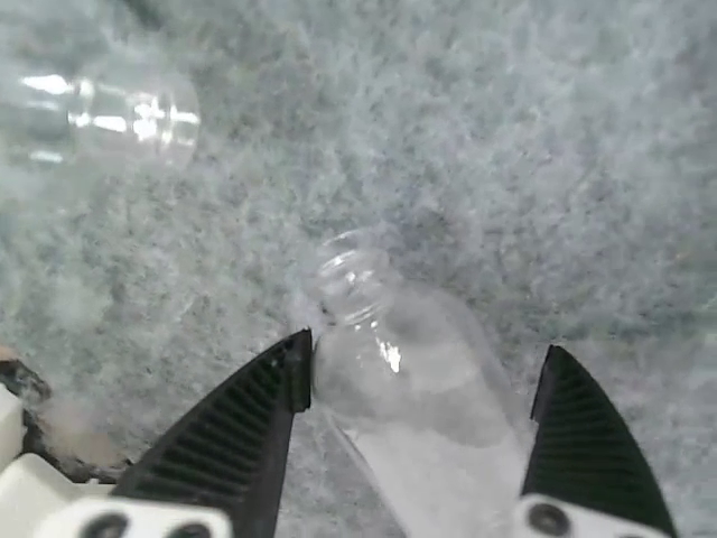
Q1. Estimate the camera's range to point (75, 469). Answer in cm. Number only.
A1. 18.0

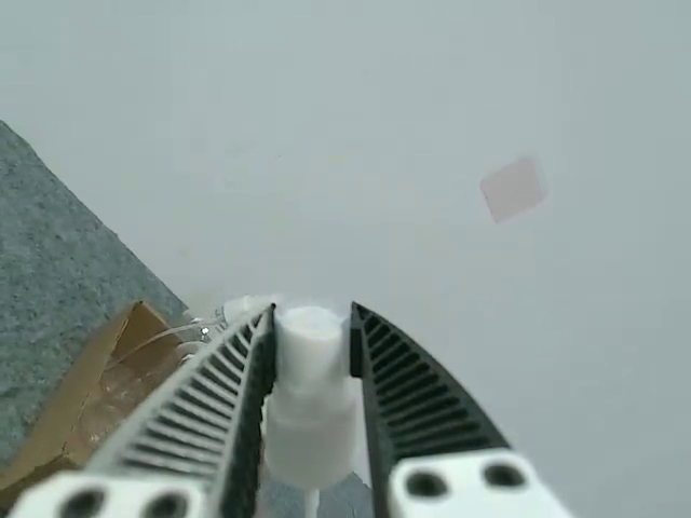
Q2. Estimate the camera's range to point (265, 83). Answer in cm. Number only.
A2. 45.4

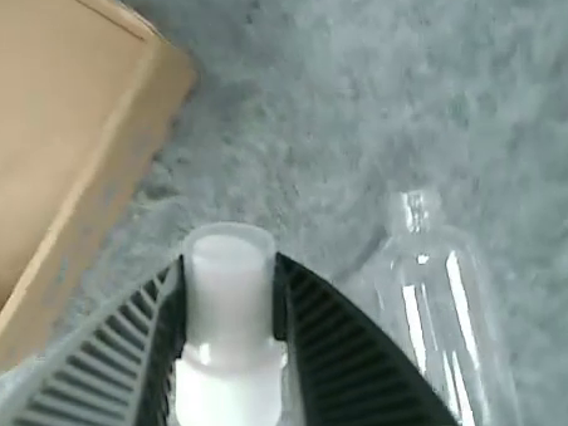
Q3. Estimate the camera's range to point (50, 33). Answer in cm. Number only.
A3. 27.6

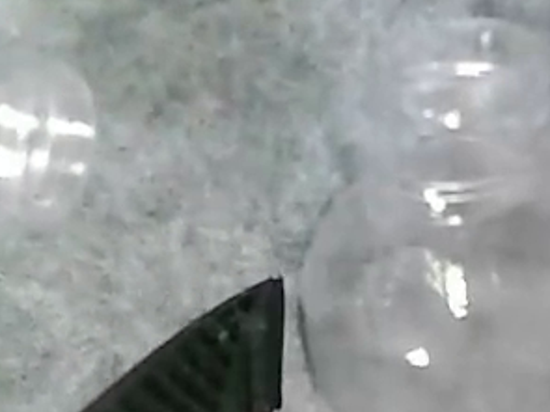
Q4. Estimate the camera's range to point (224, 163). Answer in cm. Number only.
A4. 12.2

